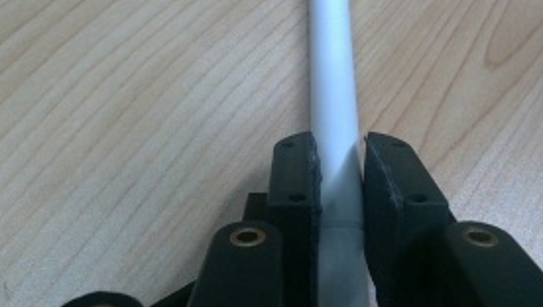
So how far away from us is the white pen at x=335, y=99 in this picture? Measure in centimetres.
10.2
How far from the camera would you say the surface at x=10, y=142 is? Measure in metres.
0.118
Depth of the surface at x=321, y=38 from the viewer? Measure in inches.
4.6
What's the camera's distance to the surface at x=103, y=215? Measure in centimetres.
10.9
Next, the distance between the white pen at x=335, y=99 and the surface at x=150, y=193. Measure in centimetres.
5.3
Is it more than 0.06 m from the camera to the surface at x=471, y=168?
yes
